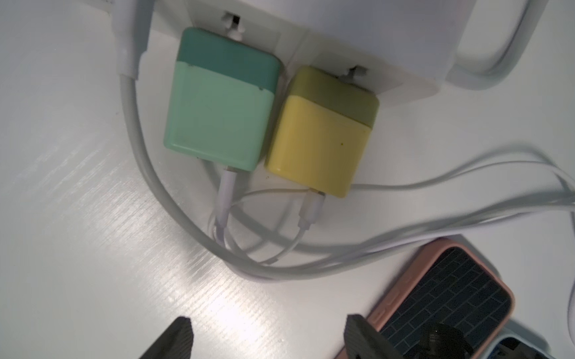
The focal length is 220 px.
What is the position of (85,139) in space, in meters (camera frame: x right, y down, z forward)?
(-0.098, -0.018, 0.102)

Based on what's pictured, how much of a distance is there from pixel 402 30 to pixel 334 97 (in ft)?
0.10

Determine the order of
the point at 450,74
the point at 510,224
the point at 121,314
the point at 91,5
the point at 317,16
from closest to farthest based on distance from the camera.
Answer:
the point at 317,16, the point at 91,5, the point at 121,314, the point at 450,74, the point at 510,224

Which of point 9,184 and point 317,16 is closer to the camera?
point 317,16

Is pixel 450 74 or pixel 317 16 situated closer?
pixel 317 16

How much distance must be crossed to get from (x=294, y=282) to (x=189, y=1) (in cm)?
13.3

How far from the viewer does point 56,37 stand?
0.311 ft

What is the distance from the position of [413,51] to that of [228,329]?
15.5 centimetres

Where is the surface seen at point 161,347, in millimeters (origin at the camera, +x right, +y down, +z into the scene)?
(-41, 51, 67)

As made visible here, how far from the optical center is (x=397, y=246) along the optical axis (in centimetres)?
14.5

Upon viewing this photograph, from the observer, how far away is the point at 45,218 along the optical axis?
0.10 meters

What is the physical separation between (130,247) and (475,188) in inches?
8.16

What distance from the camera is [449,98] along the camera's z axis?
0.14 metres

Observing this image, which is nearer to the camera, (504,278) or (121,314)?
(121,314)

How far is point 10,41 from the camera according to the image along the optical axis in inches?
3.60

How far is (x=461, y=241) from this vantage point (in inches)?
6.05

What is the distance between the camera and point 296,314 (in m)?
0.14

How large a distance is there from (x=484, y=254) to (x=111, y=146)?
233 millimetres

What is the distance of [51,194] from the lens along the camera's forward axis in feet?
0.33

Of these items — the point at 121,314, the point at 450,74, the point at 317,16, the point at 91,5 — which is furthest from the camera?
the point at 450,74

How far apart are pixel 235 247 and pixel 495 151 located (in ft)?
0.55

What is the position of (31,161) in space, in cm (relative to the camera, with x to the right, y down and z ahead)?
(-12.3, -0.8, 9.8)

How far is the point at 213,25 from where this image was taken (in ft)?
0.27
